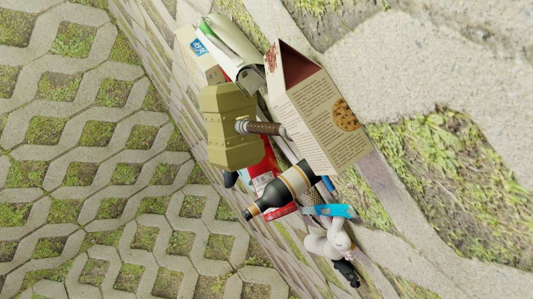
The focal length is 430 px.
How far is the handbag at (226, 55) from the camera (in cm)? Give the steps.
Edge pixels: (202, 17), (261, 86)
Actual size across the view: about 16.5 cm
Size in the image = sqrt((261 - 202)^2 + (86 - 17)^2) = 91 px
Distance = focal length * actual size / size in the image = 430 * 16.5 / 91 = 78.0 cm
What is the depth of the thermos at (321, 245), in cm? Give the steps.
Edge pixels: (303, 242), (343, 256)
Actual size across the view: about 11.3 cm
Size in the image = sqrt((343 - 303)^2 + (256 - 242)^2) = 42 px
Distance = focal length * actual size / size in the image = 430 * 11.3 / 42 = 115.7 cm
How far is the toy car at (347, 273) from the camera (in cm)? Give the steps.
Edge pixels: (331, 259), (357, 288)
Actual size across the view: about 10.0 cm
Size in the image = sqrt((357 - 331)^2 + (288 - 259)^2) = 39 px
Distance = focal length * actual size / size in the image = 430 * 10.0 / 39 = 110.3 cm
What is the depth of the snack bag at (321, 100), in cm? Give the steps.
Edge pixels: (271, 45), (351, 165)
Actual size across the view: about 21.8 cm
Size in the image = sqrt((351 - 271)^2 + (165 - 45)^2) = 144 px
Distance = focal length * actual size / size in the image = 430 * 21.8 / 144 = 65.1 cm
